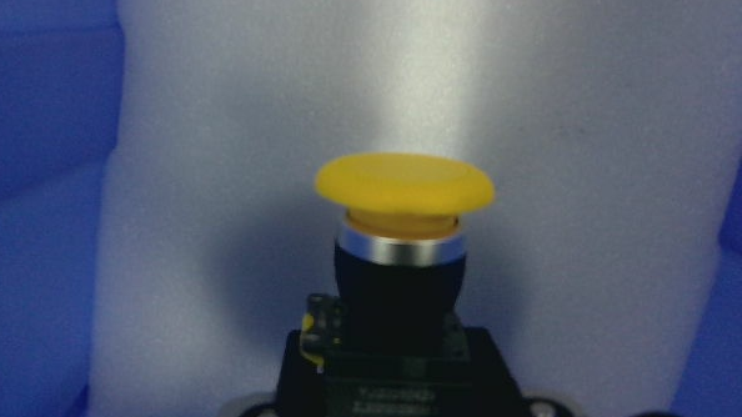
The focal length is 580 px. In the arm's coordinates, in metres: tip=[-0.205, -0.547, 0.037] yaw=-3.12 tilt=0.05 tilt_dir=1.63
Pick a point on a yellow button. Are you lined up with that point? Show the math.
Yellow button: pixel (396, 194)
Going straight down, the gripper lands at: (384, 341)
Offset right in the picture ≈ 0.002 m
Offset up in the picture ≈ 0.053 m
Picture right, in the arm's axes = (cos(yaw), sin(yaw)) = (cos(-3.12), sin(-3.12)) = (-1.000, -0.022)
Picture up, in the arm's axes = (-sin(yaw), cos(yaw)) = (0.022, -1.000)
Move = offset right * picture right + offset up * picture up = 0.002 * (-1.000, -0.022) + 0.053 * (0.022, -1.000) = (-0.001, -0.053) m
Goal = tip + move = (-0.205, -0.547) + (-0.001, -0.053) = (-0.206, -0.600) m
Distance to move = sqrt((-0.001)^2 + (-0.053)^2) = 0.053 m
Lined up (within 0.02 m)? 0.053 >= 0.02, so no
